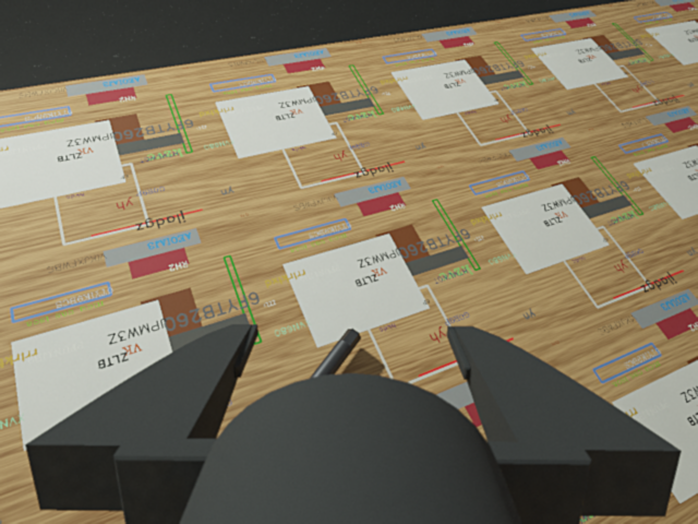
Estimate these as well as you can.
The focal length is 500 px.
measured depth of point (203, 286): 11.9 inches
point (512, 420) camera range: 4.2 inches
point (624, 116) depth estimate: 17.6 inches
